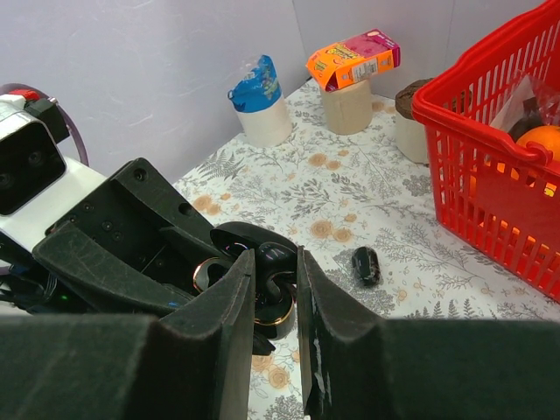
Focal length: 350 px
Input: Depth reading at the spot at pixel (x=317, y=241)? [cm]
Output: around 60.0 cm
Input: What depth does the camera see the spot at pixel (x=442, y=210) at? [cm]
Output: around 51.6 cm
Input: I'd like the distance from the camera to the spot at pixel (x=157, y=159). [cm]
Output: around 81.6 cm
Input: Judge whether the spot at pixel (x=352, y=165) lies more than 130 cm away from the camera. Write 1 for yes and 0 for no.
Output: 0
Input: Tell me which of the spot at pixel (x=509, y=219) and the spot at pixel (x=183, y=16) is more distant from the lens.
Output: the spot at pixel (x=183, y=16)
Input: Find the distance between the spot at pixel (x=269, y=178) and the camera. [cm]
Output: around 73.6 cm
